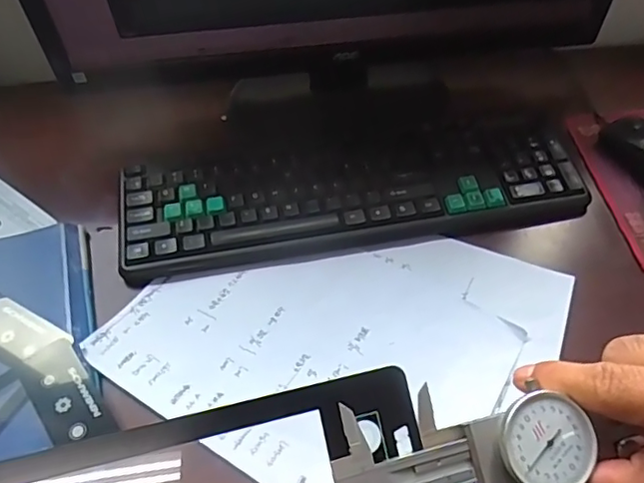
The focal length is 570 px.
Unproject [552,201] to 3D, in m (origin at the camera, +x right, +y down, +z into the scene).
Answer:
(0.216, -0.038, 0.522)

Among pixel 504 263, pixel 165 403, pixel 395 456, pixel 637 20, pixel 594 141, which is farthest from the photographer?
pixel 637 20

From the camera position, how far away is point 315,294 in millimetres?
488

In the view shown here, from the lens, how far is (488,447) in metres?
0.25

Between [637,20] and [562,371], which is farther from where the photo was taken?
[637,20]

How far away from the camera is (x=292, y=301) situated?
1.589 feet

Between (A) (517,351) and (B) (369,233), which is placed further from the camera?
(B) (369,233)

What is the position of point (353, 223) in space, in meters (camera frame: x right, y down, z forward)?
(0.029, -0.017, 0.512)

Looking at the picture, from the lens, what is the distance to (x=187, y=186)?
53.4 cm

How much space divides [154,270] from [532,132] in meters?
0.39

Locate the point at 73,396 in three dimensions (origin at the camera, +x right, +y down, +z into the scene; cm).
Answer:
(-18.0, 11.3, 42.1)

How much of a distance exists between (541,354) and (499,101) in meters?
0.30

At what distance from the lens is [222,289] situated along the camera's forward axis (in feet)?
1.62

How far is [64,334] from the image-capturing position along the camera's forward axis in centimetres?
44.7

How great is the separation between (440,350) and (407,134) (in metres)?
0.23

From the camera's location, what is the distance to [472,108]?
1.958ft

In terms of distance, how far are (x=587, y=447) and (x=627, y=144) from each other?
40.9 centimetres

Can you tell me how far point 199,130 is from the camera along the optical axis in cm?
60.7

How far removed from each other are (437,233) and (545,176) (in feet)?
0.40

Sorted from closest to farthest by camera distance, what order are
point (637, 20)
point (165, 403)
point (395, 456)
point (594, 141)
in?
point (395, 456) < point (165, 403) < point (594, 141) < point (637, 20)

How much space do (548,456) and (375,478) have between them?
0.08 meters

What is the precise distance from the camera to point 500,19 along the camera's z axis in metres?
0.59
